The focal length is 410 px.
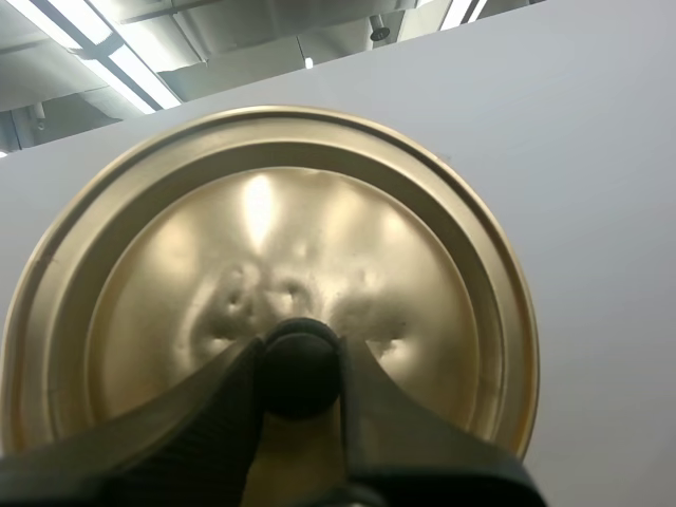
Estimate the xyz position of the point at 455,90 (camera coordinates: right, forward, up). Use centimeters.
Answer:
(11.0, 40.9, 16.2)

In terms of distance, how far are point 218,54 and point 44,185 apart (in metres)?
3.300

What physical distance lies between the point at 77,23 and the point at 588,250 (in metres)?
2.742

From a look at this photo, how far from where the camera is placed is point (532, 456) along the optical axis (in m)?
0.412

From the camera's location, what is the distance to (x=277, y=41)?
3.116 meters

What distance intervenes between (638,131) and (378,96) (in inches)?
10.27

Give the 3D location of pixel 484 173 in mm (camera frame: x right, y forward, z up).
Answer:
(137, 406, 78)

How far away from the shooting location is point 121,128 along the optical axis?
16.23 inches

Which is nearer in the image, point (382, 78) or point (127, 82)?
point (382, 78)

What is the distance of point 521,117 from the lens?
16.05 inches

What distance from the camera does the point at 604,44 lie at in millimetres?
411

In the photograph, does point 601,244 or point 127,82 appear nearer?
point 601,244

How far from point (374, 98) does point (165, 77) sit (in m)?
3.289

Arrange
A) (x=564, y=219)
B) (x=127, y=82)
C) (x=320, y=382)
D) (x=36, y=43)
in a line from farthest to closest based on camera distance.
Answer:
1. (x=127, y=82)
2. (x=36, y=43)
3. (x=564, y=219)
4. (x=320, y=382)

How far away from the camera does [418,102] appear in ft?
1.340

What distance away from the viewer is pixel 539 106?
408 mm

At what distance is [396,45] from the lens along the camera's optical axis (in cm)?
41.3

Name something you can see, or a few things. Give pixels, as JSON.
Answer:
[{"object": "dented gold lid", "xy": [265, 243]}]
